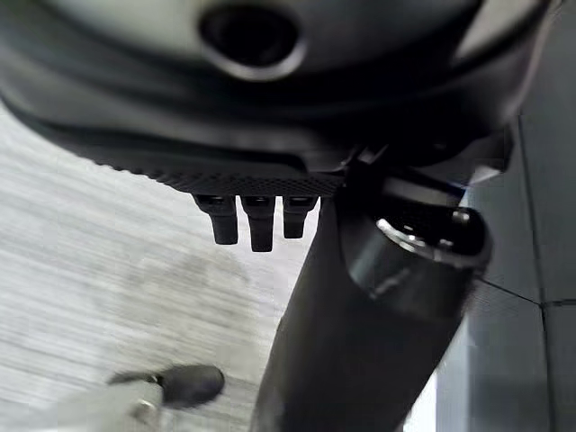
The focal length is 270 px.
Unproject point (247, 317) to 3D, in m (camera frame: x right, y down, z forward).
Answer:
(-0.115, 0.194, 0.583)

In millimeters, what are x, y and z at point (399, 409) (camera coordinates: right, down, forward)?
(33, 63, 93)

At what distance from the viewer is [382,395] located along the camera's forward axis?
0.300ft

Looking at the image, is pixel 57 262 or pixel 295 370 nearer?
pixel 295 370

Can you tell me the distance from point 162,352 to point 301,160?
58.3cm

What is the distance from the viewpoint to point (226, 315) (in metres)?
0.571

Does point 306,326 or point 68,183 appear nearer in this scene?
point 306,326

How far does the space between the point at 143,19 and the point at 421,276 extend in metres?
0.079

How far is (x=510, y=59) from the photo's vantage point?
0.166 feet

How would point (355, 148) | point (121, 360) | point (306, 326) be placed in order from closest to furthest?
1. point (355, 148)
2. point (306, 326)
3. point (121, 360)

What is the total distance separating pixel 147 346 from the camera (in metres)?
0.515

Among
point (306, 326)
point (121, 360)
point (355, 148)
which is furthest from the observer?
point (121, 360)

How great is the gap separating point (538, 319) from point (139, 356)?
0.869 meters

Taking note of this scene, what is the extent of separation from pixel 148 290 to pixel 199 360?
170 mm

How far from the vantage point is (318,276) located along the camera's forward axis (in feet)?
0.307

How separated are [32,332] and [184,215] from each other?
32.1cm

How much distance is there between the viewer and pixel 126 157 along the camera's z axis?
0.064 meters

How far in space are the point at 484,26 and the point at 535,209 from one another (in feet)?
2.959

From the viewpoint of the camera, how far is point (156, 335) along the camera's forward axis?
1.716ft

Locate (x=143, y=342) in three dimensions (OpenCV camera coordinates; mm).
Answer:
(-296, 218, 514)

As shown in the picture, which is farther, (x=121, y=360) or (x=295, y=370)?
(x=121, y=360)

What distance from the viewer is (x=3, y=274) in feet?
1.543

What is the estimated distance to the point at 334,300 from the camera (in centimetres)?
8.8
